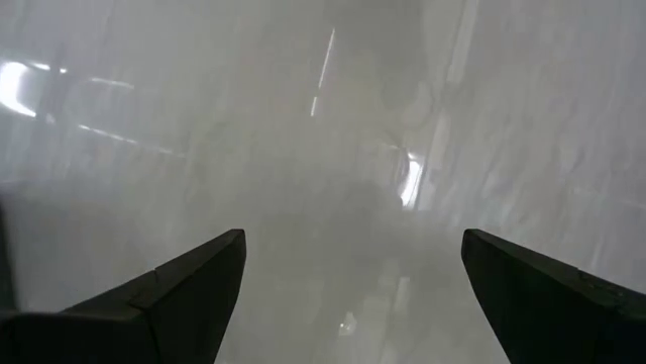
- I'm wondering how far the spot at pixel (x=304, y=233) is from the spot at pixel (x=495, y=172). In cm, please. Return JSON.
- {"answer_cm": 11.1}
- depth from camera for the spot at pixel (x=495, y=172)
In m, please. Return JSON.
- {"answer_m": 0.180}
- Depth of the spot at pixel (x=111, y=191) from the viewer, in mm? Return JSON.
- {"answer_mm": 193}
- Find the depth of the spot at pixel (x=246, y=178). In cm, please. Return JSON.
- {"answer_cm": 18.8}
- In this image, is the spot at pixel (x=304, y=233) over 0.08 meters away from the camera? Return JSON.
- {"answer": true}
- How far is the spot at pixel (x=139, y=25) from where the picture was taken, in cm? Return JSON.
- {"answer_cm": 19.6}
